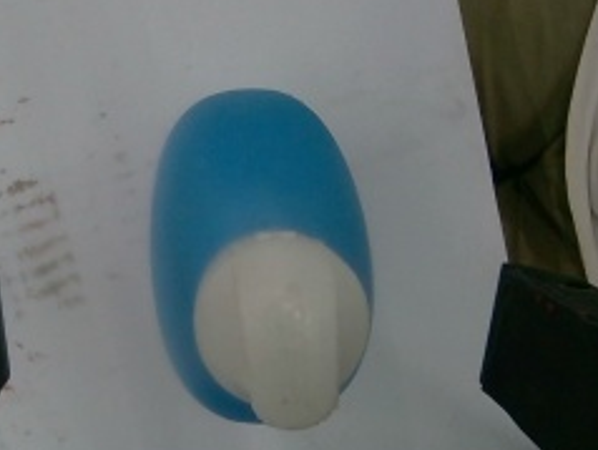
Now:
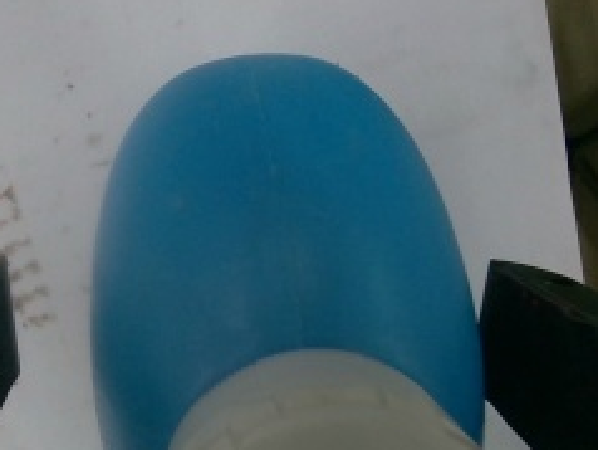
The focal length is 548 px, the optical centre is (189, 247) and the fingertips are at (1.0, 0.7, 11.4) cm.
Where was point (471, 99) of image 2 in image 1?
[413, 126]
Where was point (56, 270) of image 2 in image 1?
[87, 261]
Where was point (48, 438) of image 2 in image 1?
[77, 403]
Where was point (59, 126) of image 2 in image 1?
[92, 146]
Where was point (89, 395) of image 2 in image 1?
[111, 366]
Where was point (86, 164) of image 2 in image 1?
[114, 175]
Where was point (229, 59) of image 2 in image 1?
[231, 91]
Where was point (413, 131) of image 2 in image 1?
[347, 154]
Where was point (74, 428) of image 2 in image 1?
[98, 394]
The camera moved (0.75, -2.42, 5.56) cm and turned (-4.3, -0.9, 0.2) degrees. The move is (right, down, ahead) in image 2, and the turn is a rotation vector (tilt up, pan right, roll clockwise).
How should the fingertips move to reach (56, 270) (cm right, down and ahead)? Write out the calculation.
In image 1: (87, 261)
Lens distortion: small
Corrected for the turn = (87, 261) rotated by (4.3, 0.9, -0.2) degrees = (96, 220)
Disparity in y = 220 − 270 = -50 px
Pixels from centre = 220 − 247 = -27 px
Depth = (focal length × move down − pixels from centre × move ahead) ÷ disparity = (548 × (-2.42) − (-27) × 5.56) ÷ (-50) = (-1326.16 − (-150.12)) ÷ (-50) = -1176.04 ÷ (-50) = 23.5 cm
Right of the camera = (x − centre x) × depth ÷ focal length = (56 − 189) × 23.5 ÷ 548 = -5.7 cm
Down from the camera = (y − centre y) × depth ÷ focal length = (270 − 247) × 23.5 ÷ 548 = 1.0 cm
From the fingertips = (right, down, depth) − fingertips = (-5.7, 1.0, 23.5) − (1.0, 0.7, 11.4) = (-6.7, 0.3, 12.1) cm
If I closed now, would that point be between the fingertips? no
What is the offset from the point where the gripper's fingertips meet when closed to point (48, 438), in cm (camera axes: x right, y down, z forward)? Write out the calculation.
In image 1: (77, 403)
Lens distortion: small
Corrected for the turn = (77, 403) rotated by (4.3, 0.9, -0.2) degrees = (88, 359)
Disparity in y = 359 − 438 = -79 px
Pixels from centre = 359 − 247 = 112 px
Depth = (focal length × move down − pixels from centre × move ahead) ÷ disparity = (548 × (-2.42) − 112 × 5.56) ÷ (-79) = (-1326.16 − 622.72) ÷ (-79) = -1948.88 ÷ (-79) = 24.7 cm
Right of the camera = (x − centre x) × depth ÷ focal length = (48 − 189) × 24.7 ÷ 548 = -6.4 cm
Down from the camera = (y − centre y) × depth ÷ focal length = (438 − 247) × 24.7 ÷ 548 = 8.6 cm
From the fingertips = (right, down, depth) − fingertips = (-6.4, 8.6, 24.7) − (1.0, 0.7, 11.4) = (-7.4, 7.9, 13.3) cm
If I closed now, would that point be between the fingertips? no
